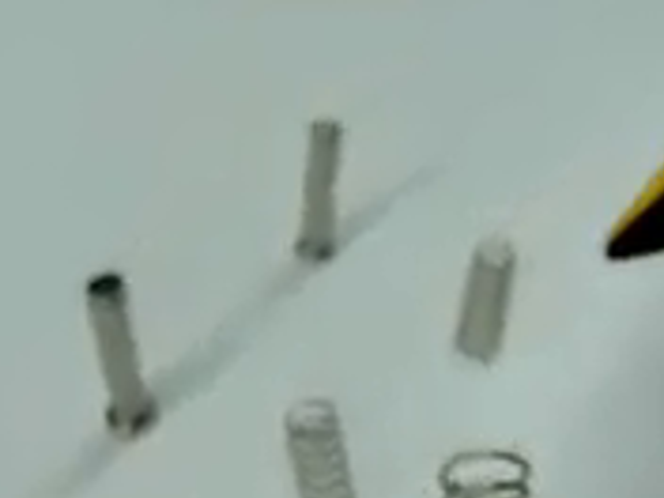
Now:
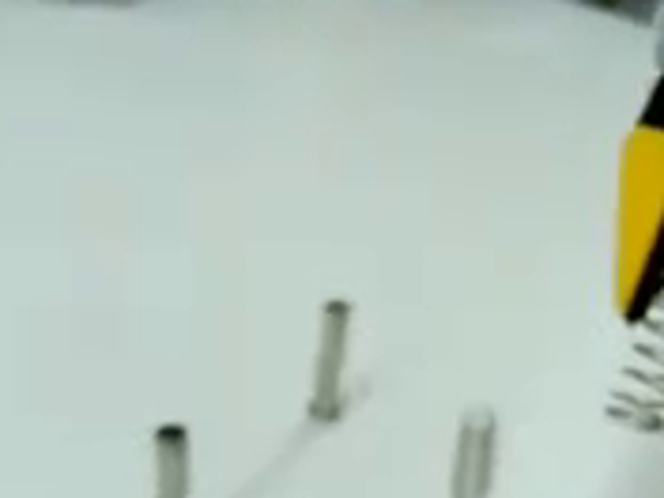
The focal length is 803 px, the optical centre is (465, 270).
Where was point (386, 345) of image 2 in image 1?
[386, 170]
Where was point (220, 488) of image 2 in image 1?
[182, 341]
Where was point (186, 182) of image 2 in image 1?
[186, 5]
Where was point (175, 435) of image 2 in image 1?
[113, 288]
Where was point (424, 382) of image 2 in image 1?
[434, 215]
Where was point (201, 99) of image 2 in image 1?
out of view
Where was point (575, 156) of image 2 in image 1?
out of view
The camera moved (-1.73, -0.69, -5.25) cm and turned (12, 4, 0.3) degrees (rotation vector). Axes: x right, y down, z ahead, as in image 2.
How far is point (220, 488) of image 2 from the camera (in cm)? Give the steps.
Match in image 1: (182, 341)
Lens distortion: too large to triangulate
Depth ~ 30.1 cm
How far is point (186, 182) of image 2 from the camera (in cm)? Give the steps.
Match in image 1: (186, 5)
Lens distortion: too large to triangulate
Depth ~ 52.8 cm
